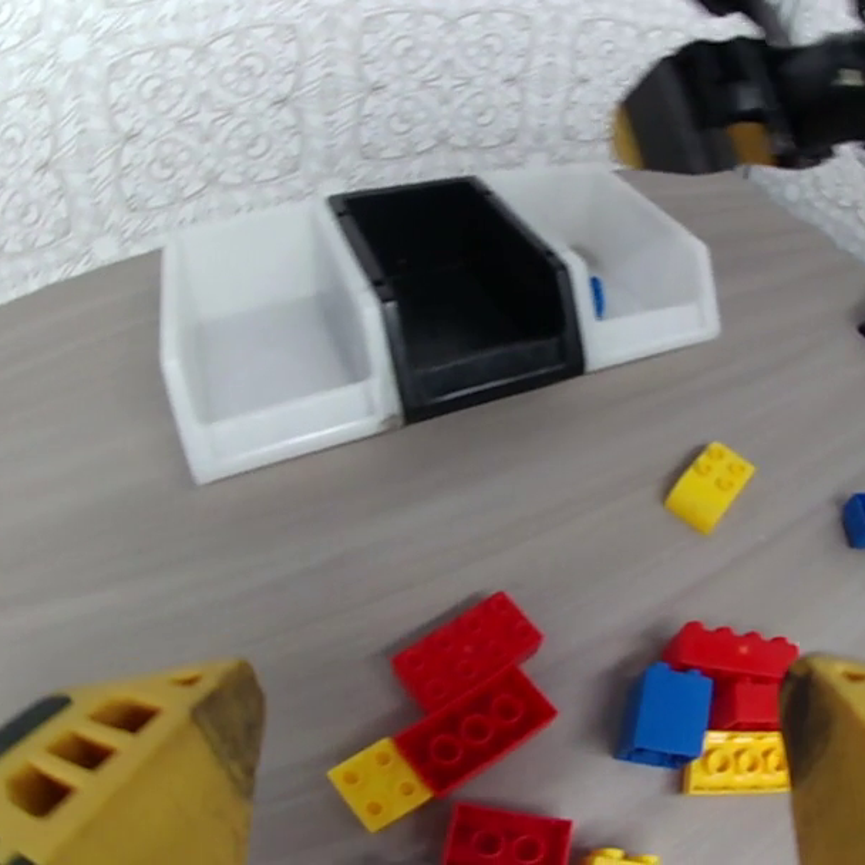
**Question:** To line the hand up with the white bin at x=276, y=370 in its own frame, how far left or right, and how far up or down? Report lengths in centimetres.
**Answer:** It's 15.6 centimetres left and 6.1 centimetres down in the gripper's frame.

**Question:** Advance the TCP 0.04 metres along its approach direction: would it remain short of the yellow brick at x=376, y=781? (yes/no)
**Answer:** yes

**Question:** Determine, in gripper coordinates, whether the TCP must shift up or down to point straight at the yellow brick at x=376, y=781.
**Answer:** You'd move down.

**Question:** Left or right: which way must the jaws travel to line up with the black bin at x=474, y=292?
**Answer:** Left.

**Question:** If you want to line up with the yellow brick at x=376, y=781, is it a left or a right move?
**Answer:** Left, that's it.

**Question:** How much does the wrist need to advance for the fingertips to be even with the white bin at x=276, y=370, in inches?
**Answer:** It's 11.3 inches.

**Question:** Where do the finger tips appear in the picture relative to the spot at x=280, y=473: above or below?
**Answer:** In the picture, the finger tips are below the spot at x=280, y=473.

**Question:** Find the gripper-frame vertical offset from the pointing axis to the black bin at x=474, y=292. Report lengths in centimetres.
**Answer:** Move the gripper 4.0 centimetres down.

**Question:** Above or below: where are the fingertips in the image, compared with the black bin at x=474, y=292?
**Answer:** The fingertips appear below the black bin at x=474, y=292 in the image.

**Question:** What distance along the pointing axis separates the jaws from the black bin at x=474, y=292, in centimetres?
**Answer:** I'd say 38.5 centimetres.

